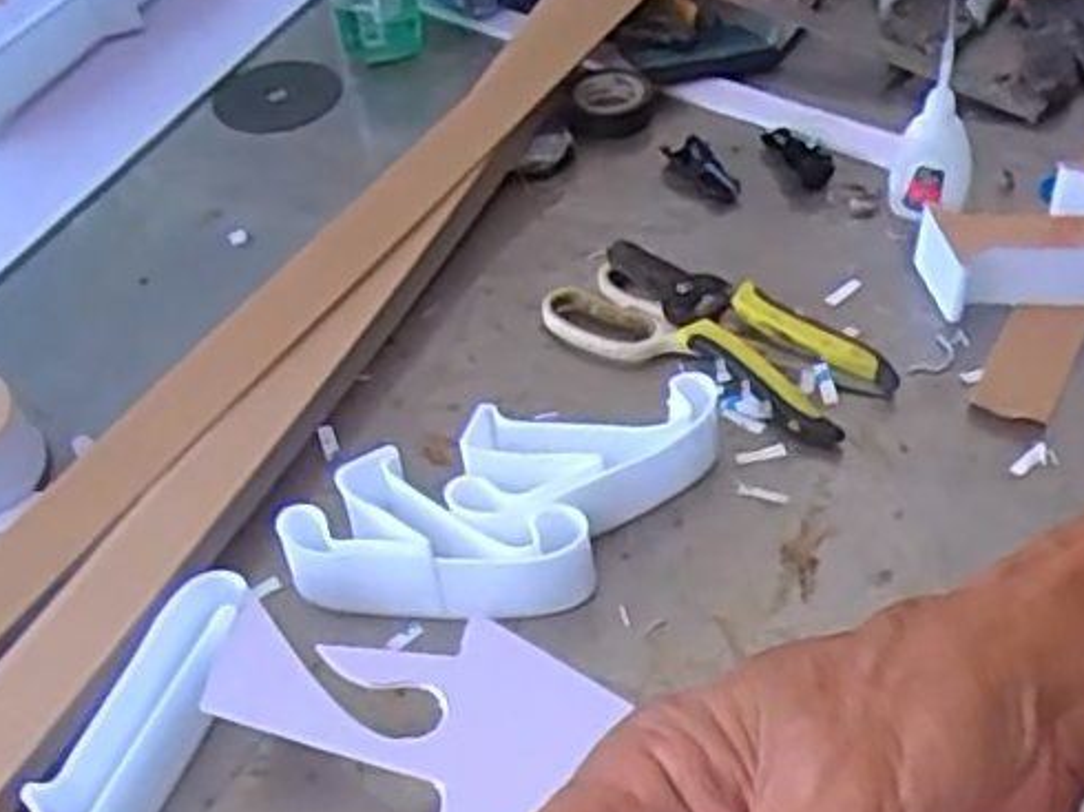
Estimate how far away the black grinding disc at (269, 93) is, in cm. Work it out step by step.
Opposite edges: (211, 107), (342, 84)
Actual size ≈ 9.3 cm
Size in the image = √((342 - 211)² + (107 - 84)²) = 133 px
Focal length ≈ 1300 px
Distance = focal length × actual size / size in the image = 1300 × 9.3 / 133 = 90.9 cm
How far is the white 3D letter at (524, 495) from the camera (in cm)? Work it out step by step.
Opposite edges: (276, 534), (717, 459)
Actual size ≈ 20.8 cm
Size in the image = √((717 - 276)² + (534 - 459)²) = 447 px
Distance = focal length × actual size / size in the image = 1300 × 20.8 / 447 = 60.5 cm
